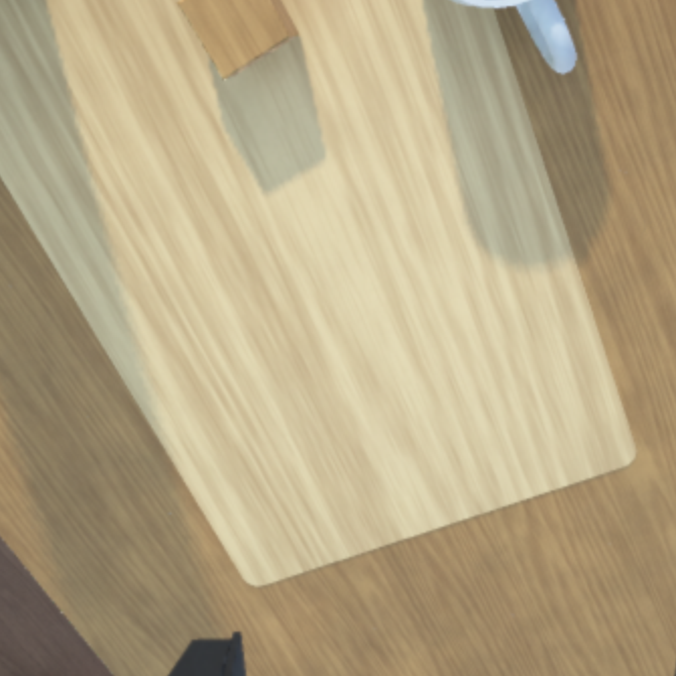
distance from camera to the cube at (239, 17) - 39cm
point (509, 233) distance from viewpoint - 45cm
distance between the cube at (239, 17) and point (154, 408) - 23cm
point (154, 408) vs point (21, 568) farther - Point (21, 568)
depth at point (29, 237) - 47cm
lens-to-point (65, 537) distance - 55cm
